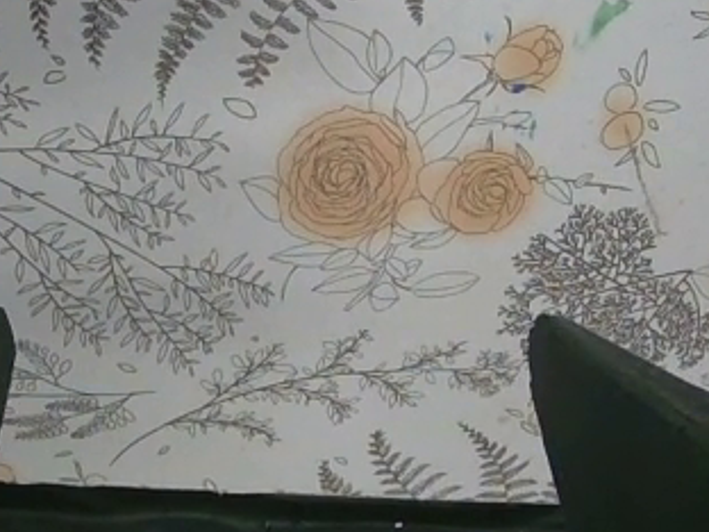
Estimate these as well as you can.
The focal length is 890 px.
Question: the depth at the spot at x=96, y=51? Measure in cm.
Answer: Roughly 20.7 cm.

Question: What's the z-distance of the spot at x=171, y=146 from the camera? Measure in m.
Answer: Roughly 0.224 m.

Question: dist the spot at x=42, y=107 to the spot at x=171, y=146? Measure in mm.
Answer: Roughly 33 mm.

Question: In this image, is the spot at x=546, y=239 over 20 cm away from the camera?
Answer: Yep.

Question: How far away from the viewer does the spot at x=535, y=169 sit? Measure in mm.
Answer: Roughly 255 mm.

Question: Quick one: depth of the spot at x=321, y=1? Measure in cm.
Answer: Roughly 21.5 cm.

